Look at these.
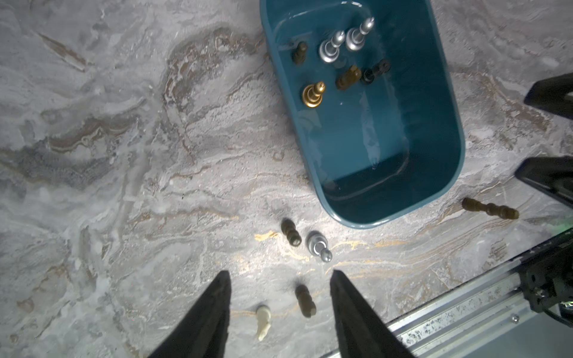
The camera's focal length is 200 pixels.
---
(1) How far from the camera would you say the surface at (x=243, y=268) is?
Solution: The surface at (x=243, y=268) is at a depth of 9.3 inches.
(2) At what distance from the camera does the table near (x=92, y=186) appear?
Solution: The distance between the lens and the table near (x=92, y=186) is 8.3 inches.
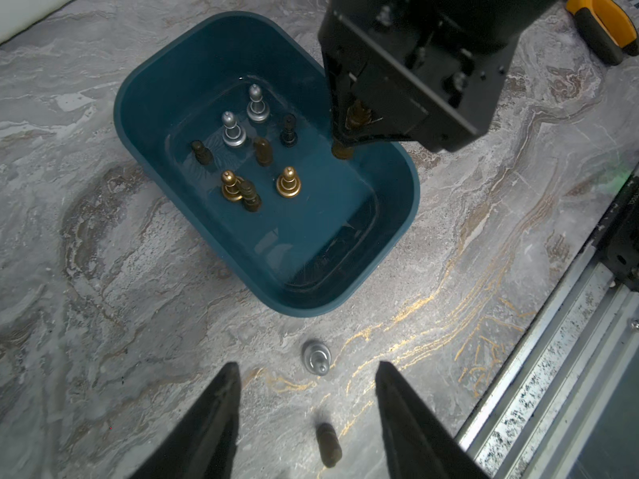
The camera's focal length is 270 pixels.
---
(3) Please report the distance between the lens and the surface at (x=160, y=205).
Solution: In this image, the depth of the surface at (x=160, y=205) is roughly 10.0 inches.
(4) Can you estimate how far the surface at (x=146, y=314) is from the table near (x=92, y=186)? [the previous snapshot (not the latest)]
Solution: From the table near (x=92, y=186) to the surface at (x=146, y=314) it is 5.6 inches.
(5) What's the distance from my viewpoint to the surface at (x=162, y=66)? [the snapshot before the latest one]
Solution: The surface at (x=162, y=66) has a depth from the camera of 8.5 inches.
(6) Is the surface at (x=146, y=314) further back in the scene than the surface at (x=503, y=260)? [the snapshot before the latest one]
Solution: No.
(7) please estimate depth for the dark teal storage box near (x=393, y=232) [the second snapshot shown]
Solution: From the look of it, the dark teal storage box near (x=393, y=232) is 8.3 inches from the camera.
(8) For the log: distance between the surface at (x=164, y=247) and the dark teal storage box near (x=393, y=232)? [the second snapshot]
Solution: Between the surface at (x=164, y=247) and the dark teal storage box near (x=393, y=232), the distance is 8.2 inches.
